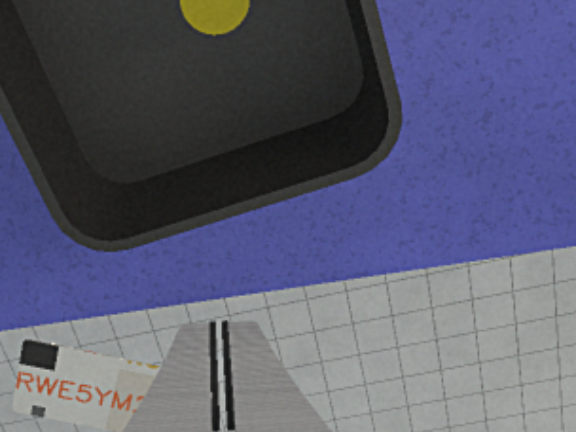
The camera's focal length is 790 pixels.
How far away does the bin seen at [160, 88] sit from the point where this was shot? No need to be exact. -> 367 millimeters
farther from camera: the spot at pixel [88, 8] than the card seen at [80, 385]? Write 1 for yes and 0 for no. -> 0
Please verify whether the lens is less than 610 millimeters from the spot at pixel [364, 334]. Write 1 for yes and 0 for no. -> 1
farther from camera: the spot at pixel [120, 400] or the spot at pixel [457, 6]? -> the spot at pixel [120, 400]
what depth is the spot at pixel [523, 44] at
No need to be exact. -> 376 millimeters
